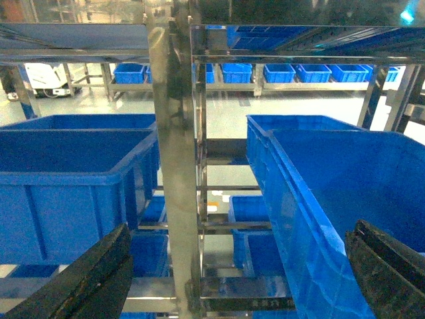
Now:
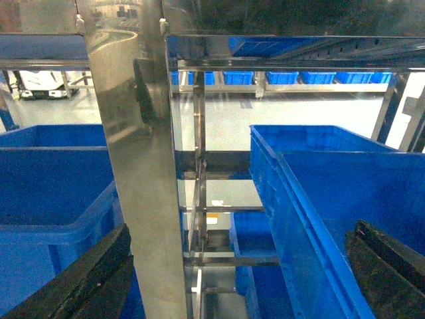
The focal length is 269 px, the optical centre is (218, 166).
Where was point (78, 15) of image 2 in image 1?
[144, 13]
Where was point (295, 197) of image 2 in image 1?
[280, 160]
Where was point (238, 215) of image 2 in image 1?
[236, 199]
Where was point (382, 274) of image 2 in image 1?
on the gripper
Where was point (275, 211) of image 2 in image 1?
[266, 181]
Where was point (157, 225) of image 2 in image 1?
[179, 146]
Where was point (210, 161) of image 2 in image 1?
[210, 148]
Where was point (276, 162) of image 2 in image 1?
[267, 139]
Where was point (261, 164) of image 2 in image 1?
[255, 145]
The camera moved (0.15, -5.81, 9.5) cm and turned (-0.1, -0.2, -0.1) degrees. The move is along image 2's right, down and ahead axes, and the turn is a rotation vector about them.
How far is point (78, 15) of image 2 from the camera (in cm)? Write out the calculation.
Same point in image 1: (144, 13)
Lens distortion: small
Corrected for the turn = (144, 13) rotated by (0.1, 0.2, 0.1) degrees = (145, 12)
Disparity in x = 145 - 78 = 67 px
Pixels from centre = 145 - 218 = -73 px
Depth = (focal length · move right - pixels from centre · move ahead) / disparity = (269 · 0.15 - (-73) · 9.5) / 67 = (40.35 - (-693.5)) / 67 = 733.85 / 67 = 11.0 cm
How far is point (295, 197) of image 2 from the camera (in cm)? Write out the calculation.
Same point in image 1: (280, 160)
Lens distortion: small
Corrected for the turn = (280, 160) rotated by (0.1, 0.2, 0.1) degrees = (281, 160)
Disparity in y = 160 - 197 = -37 px
Pixels from centre = 160 - 166 = -6 px
Depth = (focal length · move down - pixels from centre · move ahead) / disparity = (269 · (-5.81) - (-6) · 9.5) / (-37) = (-1562.89 - (-57)) / (-37) = -1505.89 / (-37) = 40.7 cm
